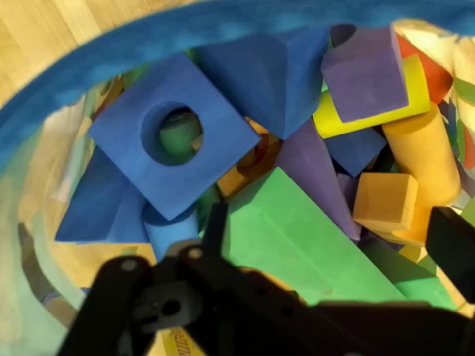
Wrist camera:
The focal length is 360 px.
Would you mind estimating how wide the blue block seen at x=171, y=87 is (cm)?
7.5 centimeters
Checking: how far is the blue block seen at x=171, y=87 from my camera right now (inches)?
8.7 inches
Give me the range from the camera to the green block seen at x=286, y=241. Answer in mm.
218 millimeters
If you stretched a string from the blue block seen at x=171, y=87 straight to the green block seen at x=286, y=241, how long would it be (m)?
0.117 meters
